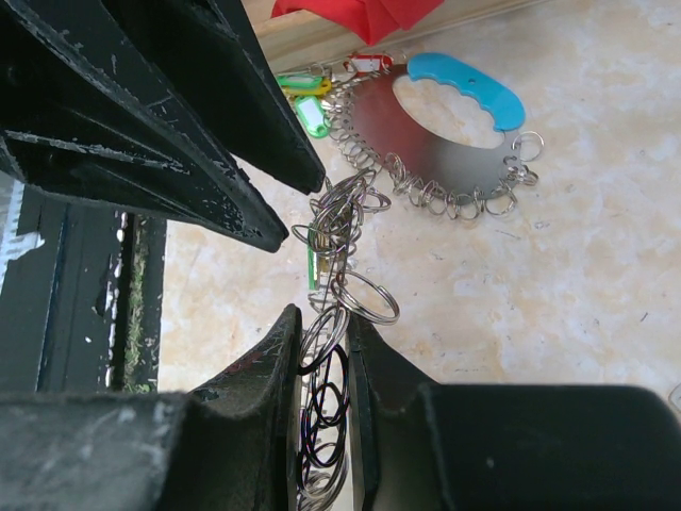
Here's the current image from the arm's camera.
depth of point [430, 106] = 363 millimeters.
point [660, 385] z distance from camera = 266 millimeters.
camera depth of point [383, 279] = 321 millimeters.
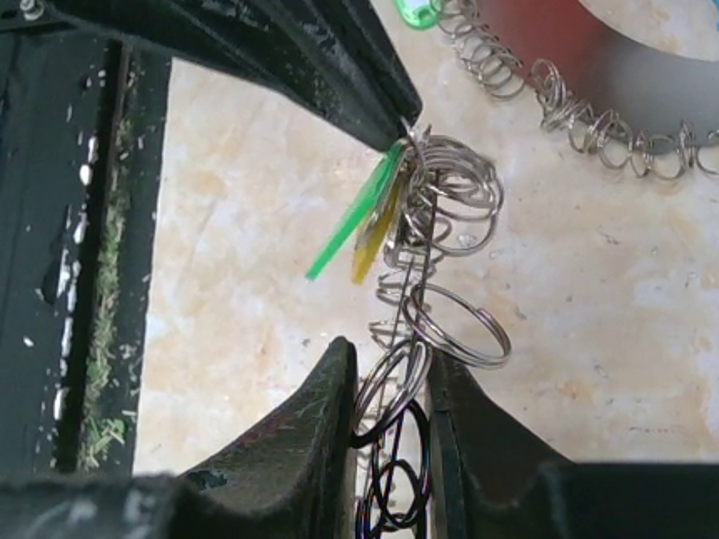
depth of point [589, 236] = 292 millimeters.
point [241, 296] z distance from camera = 330 millimeters.
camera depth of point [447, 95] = 331 millimeters.
